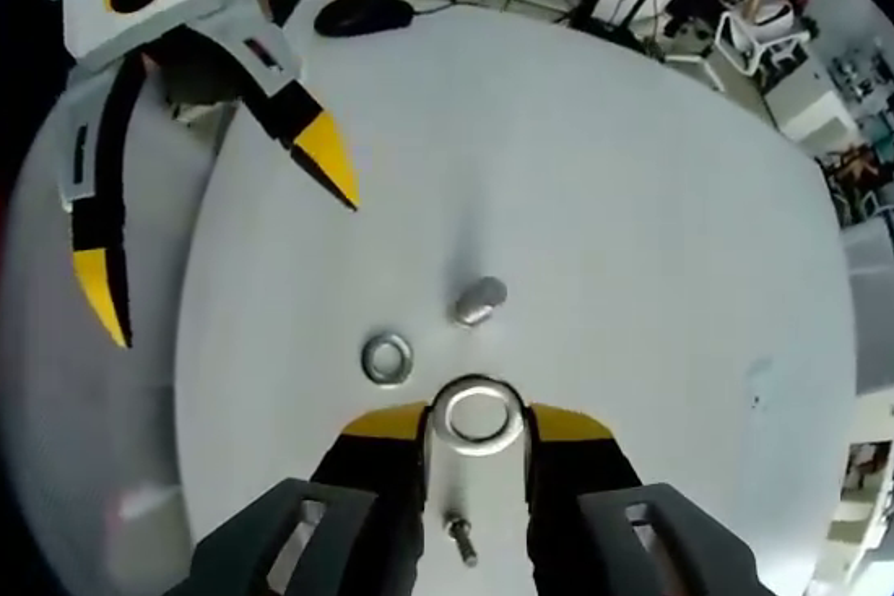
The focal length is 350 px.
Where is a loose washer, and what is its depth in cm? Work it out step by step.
Pixel: (387, 356)
Endpoints: (361, 358), (412, 358)
Span in pixels = 412 - 361 = 51 px
Actual span ≈ 3.4 cm
Depth = focal length * actual span / span in pixels = 350 * 3.4 / 51 = 23.3 cm
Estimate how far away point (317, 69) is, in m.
0.282
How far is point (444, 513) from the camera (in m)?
0.196
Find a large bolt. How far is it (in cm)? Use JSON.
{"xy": [481, 301], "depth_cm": 18.1}
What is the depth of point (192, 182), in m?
0.224
